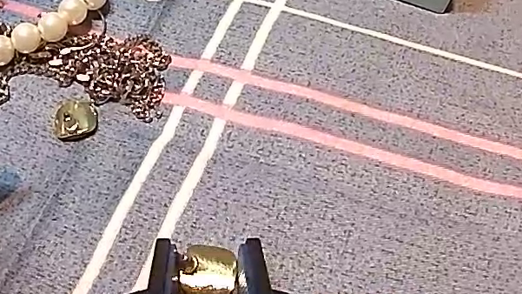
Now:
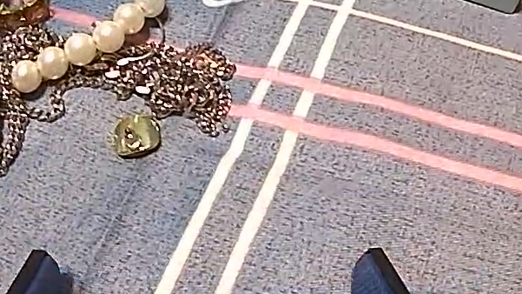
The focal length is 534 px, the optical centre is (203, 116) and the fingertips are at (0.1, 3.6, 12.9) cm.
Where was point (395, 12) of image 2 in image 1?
[326, 10]
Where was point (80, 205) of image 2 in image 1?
[21, 183]
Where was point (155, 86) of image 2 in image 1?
[95, 74]
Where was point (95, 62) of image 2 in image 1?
[40, 50]
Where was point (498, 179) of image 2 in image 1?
[420, 167]
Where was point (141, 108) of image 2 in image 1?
[80, 95]
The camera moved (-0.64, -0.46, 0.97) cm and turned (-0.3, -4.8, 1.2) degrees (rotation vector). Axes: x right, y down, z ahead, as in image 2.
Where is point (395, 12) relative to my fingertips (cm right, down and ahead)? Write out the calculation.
Match in image 1: (326, 10)
Lens distortion: too large to triangulate
Depth by eye ≈ 16.4 cm
Right of the camera ≈ 6.2 cm
Down from the camera ≈ -3.4 cm
From the fingertips = (right, down, depth) - fingertips = (6.2, -3.4, 16.4) - (0.1, 3.6, 12.9) = (6.1, -7.0, 3.5) cm
Would the fingertips close on that exact spot? no
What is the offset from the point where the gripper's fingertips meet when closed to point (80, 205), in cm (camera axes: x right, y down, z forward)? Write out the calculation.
Match in image 1: (21, 183)
Lens distortion: small
Without the rotation = (21, 183) rotated by (0.3, 4.8, -1.2) degrees = (71, 182)
Shift in y = 182 - 205 = -23 px
Pixels from centre = 182 - 116 = 66 px
Depth = (focal length · move down - pixels from centre · move ahead) / shift = (534 · (-0.46) - 66 · 0.97) / (-23) = (-245.64 - 64.02) / (-23) = -309.66 / (-23) = 13.5 cm
Right of the camera = (x - centre x) · depth / focal length = (80 - 203) · 13.5 / 534 = -3.1 cm
Down from the camera = (y - centre y) · depth / focal length = (205 - 116) · 13.5 / 534 = 2.2 cm
From the fingertips = (right, down, depth) - fingertips = (-3.1, 2.2, 13.5) - (0.1, 3.6, 12.9) = (-3.2, -1.4, 0.6) cm
Would the fingertips close on that exact spot? maybe
